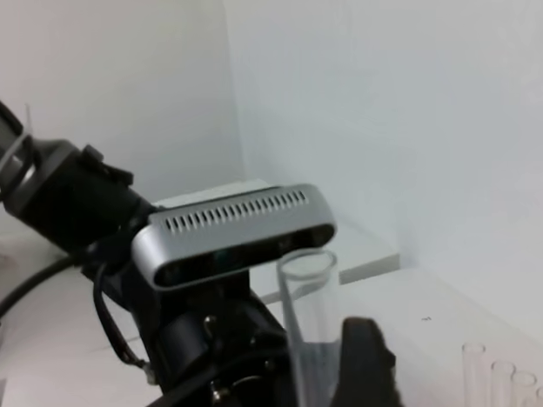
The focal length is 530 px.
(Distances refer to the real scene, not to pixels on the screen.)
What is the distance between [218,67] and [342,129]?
55.0 centimetres

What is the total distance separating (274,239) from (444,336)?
50.7 cm

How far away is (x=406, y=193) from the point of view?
2.689 ft

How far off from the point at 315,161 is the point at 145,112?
0.50m

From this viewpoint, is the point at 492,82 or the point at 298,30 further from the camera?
the point at 298,30

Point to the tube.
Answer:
(308, 316)

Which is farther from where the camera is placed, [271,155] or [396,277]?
[271,155]

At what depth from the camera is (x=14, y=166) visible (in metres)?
0.31

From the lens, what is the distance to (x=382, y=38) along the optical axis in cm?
78.8

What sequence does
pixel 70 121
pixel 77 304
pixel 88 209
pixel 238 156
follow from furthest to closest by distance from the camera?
pixel 238 156 > pixel 70 121 > pixel 77 304 > pixel 88 209

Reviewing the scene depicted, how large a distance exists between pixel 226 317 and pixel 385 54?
0.64 meters

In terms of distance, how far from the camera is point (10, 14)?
1160mm

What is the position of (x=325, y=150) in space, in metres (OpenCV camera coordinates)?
(0.106, -0.104, 1.035)

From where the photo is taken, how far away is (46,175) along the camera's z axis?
0.30 m

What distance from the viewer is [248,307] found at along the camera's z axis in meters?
0.25

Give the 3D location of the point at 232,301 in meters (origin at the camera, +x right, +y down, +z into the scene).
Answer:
(-0.018, 0.047, 0.250)

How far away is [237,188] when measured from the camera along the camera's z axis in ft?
4.40

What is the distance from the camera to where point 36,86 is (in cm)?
122.8
